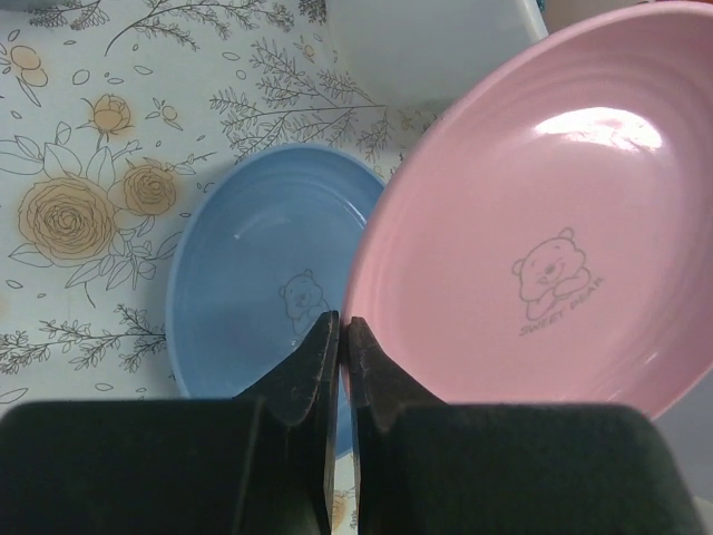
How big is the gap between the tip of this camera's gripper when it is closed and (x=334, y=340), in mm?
33

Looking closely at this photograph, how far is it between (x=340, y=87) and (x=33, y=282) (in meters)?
0.233

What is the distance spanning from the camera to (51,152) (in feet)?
0.645

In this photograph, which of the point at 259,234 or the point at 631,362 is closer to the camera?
the point at 631,362

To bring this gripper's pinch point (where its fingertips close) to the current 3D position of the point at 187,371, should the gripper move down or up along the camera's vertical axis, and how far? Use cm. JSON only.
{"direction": "down", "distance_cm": 3.2}

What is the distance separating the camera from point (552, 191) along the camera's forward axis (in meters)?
0.167

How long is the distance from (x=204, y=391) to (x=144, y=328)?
45mm

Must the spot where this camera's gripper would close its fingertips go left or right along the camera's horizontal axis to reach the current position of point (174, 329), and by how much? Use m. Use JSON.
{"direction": "left", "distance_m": 0.081}

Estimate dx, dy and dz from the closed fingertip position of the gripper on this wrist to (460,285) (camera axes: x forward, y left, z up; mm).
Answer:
(21, -45, 12)

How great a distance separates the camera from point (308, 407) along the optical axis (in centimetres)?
7.3

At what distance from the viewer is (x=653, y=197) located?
18.6 centimetres

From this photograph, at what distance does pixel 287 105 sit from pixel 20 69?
14.5 cm

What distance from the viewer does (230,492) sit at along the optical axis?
0.098 feet

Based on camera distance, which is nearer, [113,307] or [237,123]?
[113,307]

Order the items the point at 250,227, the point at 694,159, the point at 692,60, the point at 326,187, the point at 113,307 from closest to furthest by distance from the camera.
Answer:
the point at 692,60
the point at 694,159
the point at 113,307
the point at 250,227
the point at 326,187

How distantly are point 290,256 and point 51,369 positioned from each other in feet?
0.462

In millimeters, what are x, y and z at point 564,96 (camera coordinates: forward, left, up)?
(147, -74, 60)

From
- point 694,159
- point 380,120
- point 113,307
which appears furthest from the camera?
point 380,120

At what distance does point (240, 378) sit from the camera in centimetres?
25.5

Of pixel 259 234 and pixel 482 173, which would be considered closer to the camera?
pixel 482 173

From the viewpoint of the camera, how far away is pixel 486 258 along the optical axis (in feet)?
0.557

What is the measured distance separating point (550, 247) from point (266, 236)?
6.34 inches

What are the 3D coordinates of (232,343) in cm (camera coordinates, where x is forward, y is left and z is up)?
(25.2, 6.7, -4.2)

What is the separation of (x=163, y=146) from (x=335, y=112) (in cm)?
13.3

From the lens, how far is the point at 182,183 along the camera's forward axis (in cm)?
23.9

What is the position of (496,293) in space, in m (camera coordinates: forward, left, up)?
(0.180, -0.061, -0.009)

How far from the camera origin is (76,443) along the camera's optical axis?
0.032 m
